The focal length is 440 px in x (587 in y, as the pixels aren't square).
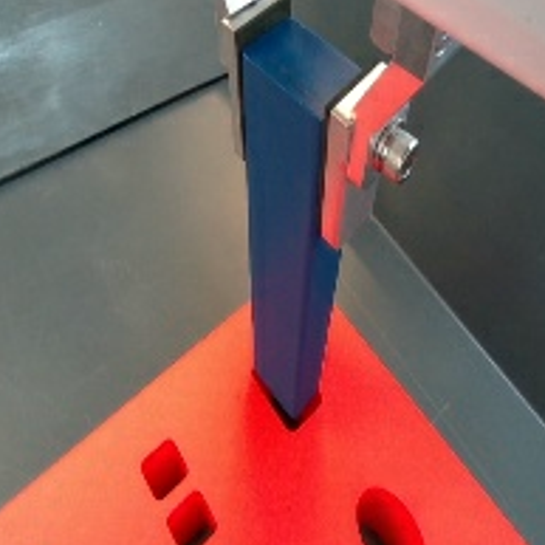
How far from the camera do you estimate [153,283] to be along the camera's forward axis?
12.97 inches

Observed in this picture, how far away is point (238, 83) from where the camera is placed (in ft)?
0.435

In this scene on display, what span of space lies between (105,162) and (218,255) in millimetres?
129

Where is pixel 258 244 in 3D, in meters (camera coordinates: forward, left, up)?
(0.174, 0.006, 0.008)

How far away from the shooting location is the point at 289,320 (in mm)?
185

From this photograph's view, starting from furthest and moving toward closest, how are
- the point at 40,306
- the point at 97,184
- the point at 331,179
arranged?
the point at 97,184, the point at 40,306, the point at 331,179

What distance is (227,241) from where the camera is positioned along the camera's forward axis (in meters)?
0.350

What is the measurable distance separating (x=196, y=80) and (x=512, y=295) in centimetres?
31.4

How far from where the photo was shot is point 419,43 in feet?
0.315

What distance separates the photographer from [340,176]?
124 mm

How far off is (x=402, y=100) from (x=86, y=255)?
0.292m

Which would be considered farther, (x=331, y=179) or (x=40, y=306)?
(x=40, y=306)

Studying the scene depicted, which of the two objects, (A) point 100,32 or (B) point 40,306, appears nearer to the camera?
(B) point 40,306

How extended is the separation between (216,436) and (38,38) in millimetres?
312

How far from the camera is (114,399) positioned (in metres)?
0.287

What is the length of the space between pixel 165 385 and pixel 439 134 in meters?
0.222

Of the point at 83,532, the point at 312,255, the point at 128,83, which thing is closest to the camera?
the point at 312,255

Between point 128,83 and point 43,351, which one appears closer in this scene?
point 43,351

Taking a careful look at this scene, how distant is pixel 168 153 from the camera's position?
393 millimetres

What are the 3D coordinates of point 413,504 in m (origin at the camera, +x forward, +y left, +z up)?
(0.214, -0.069, -0.085)

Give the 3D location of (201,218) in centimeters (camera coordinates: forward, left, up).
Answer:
(36.0, 5.7, 3.3)

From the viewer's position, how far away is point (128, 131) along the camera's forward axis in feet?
1.328

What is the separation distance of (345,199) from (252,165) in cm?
3.6
